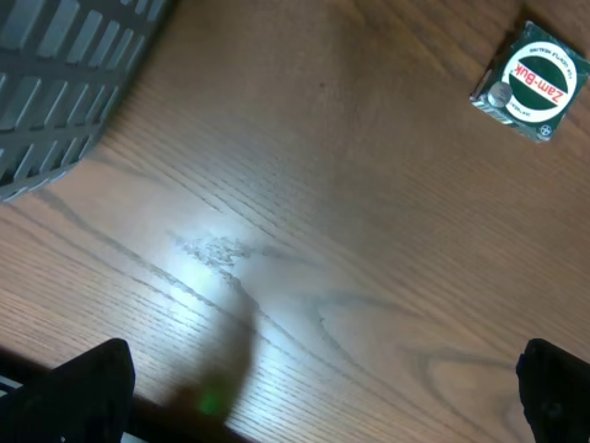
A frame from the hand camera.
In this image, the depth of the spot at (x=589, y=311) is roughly 33.9 centimeters.
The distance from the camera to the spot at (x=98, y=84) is 23.5 centimeters.
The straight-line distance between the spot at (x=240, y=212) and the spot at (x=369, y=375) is 18.9 centimeters.
